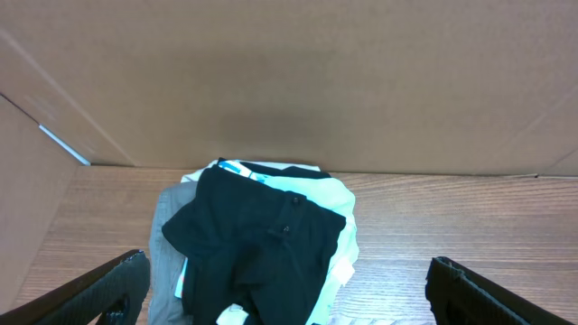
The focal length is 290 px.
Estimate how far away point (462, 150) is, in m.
0.500
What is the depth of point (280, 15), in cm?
29.0
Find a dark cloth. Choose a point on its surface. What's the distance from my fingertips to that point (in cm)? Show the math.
Where the fingertips would meet: at (287, 266), depth ≈ 9.5 cm
Dark cloth: at (254, 235), depth ≈ 34.3 cm
Forward = object depth - fingertip depth = 34.3 - 9.5 = 24.8 cm
Right of the fingertips ≈ -4.1 cm
Down from the fingertips ≈ 5.1 cm
Total distance = sqrt(forward^2 + right^2 + down^2) = sqrt(24.8^2 + (-4.1)^2 + 5.1^2) = 25.6 cm
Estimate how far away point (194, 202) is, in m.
0.370
